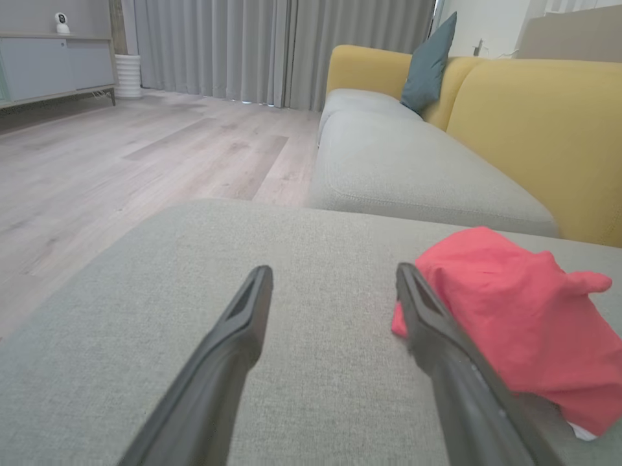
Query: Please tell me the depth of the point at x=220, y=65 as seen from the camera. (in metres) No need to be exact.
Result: about 3.5 m
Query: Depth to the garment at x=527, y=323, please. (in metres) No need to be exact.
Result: about 0.2 m
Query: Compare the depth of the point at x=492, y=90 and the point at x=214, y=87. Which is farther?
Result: the point at x=214, y=87
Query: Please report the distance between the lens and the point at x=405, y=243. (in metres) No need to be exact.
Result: about 0.4 m
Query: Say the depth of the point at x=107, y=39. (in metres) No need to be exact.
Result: about 2.5 m
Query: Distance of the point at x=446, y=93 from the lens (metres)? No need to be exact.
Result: about 1.6 m
